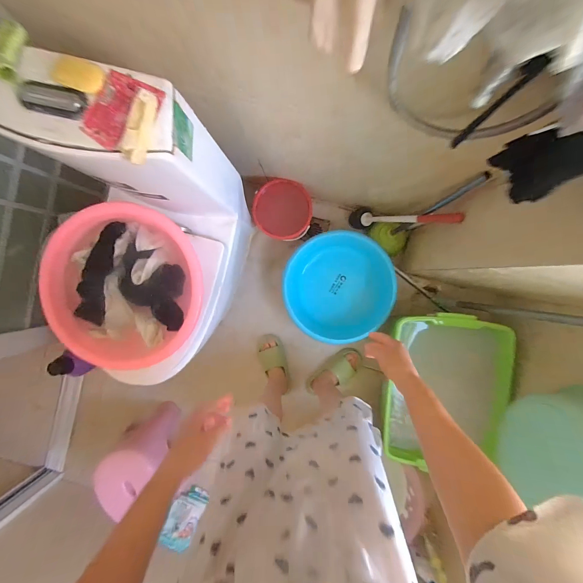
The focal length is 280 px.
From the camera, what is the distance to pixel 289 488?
0.534 metres

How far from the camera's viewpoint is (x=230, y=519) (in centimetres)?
48.7

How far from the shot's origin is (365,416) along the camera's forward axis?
72.3cm

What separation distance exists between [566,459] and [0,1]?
4.140 feet

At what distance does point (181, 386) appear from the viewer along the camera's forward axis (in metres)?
1.360

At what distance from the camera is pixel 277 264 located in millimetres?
1305

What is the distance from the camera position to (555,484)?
567 mm

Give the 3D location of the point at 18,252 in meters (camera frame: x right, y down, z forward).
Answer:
(-0.925, -0.133, 0.936)

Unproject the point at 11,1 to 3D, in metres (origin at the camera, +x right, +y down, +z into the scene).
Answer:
(-0.422, -0.437, 0.417)

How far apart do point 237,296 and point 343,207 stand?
62.8cm

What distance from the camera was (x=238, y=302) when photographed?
1333 millimetres

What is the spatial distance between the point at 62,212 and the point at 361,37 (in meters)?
1.186

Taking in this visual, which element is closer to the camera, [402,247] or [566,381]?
[566,381]

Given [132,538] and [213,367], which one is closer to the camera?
[132,538]

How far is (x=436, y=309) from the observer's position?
1.136 meters

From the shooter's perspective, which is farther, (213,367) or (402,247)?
(213,367)

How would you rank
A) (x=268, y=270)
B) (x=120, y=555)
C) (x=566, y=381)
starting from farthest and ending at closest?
1. (x=268, y=270)
2. (x=566, y=381)
3. (x=120, y=555)

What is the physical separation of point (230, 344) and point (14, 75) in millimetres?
1165

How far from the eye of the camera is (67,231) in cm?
66.7

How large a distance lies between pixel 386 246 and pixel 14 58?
3.607 feet

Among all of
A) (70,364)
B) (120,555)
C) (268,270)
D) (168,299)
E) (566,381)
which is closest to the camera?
(120,555)

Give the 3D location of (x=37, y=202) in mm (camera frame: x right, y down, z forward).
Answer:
(-838, -293, 914)

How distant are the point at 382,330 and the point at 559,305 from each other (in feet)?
1.852
